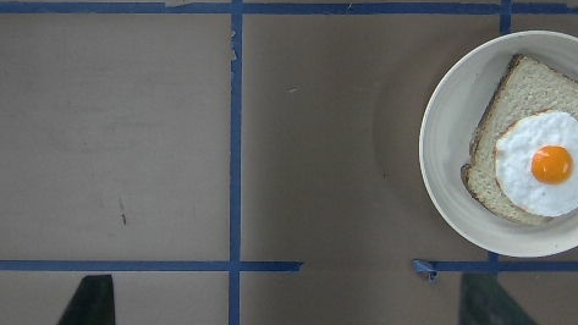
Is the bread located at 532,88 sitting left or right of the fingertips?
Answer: Right
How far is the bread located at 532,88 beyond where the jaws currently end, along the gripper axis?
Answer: 33.6 cm
